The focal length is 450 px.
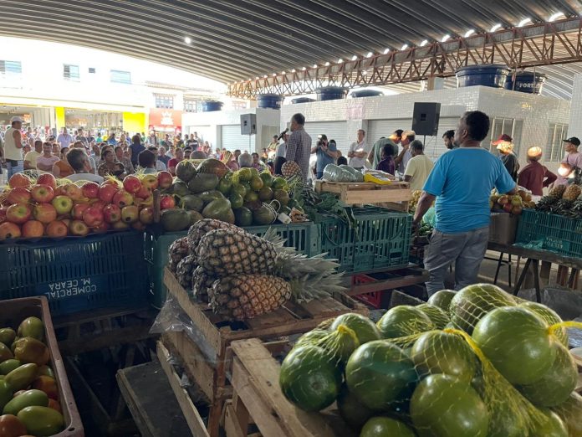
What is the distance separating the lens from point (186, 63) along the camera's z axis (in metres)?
21.5

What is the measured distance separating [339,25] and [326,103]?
7.76ft

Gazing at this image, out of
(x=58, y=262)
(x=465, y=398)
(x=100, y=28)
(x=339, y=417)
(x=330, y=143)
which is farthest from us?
(x=100, y=28)

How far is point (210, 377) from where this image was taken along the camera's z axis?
2.08 metres

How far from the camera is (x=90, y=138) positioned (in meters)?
21.3

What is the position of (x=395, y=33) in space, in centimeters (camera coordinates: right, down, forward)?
(319, -561, 1355)

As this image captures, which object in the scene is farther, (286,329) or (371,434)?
(286,329)

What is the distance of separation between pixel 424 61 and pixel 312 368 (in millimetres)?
17405

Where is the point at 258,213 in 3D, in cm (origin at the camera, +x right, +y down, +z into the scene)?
(-26, -4, 360)

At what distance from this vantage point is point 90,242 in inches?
119

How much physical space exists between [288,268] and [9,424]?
1.38 m

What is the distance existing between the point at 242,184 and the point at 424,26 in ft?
36.6

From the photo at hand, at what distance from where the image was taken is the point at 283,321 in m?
2.12

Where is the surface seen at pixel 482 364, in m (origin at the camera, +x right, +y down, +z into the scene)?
(0.48, 0.37, 1.12)

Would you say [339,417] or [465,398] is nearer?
[465,398]

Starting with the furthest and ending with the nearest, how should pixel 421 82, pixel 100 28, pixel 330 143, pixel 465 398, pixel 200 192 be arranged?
pixel 421 82, pixel 100 28, pixel 330 143, pixel 200 192, pixel 465 398

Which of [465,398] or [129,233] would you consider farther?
[129,233]

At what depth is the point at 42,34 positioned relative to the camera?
17484 mm

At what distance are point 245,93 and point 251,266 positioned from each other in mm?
22651

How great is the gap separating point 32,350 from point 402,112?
36.7 ft

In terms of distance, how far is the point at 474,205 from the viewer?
365cm

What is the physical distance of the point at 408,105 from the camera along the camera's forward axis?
38.9 feet

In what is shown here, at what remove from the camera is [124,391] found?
2920mm
